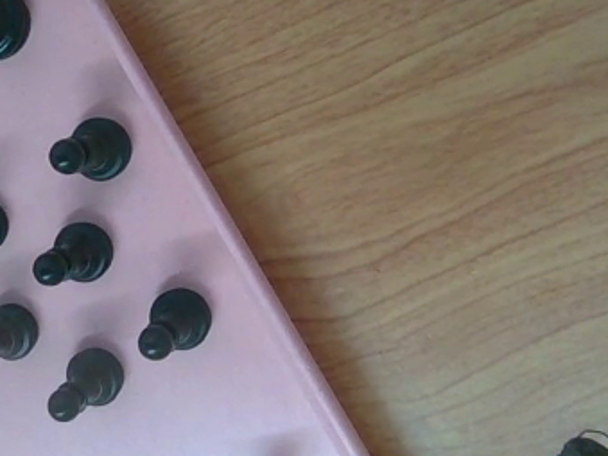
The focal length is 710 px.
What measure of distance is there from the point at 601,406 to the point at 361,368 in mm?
54

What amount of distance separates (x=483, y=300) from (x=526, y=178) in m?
0.029

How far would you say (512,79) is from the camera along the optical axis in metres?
0.159

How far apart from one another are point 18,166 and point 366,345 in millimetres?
101

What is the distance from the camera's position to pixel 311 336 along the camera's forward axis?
178 millimetres

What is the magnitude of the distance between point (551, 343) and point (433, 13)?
7.9 cm

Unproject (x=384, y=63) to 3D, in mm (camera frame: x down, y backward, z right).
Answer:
(-37, -162, 18)

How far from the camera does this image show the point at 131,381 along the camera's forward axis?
7.29 inches

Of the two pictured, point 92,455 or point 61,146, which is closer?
point 61,146

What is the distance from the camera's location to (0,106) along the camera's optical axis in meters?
0.174

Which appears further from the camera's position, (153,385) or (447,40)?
(153,385)

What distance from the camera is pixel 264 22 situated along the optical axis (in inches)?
6.46

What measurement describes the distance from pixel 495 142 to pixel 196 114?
0.228 feet

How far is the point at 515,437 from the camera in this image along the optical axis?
17.5cm

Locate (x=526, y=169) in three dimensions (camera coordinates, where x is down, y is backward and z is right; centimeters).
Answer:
(-1.3, -16.2, 4.8)

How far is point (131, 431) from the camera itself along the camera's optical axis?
7.42 inches

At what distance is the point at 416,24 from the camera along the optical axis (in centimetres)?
15.9

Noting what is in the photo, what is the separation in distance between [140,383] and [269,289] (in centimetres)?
5.0

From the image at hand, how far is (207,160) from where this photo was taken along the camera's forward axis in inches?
6.81

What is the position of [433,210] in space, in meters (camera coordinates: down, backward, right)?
(-0.004, -0.167, 0.029)
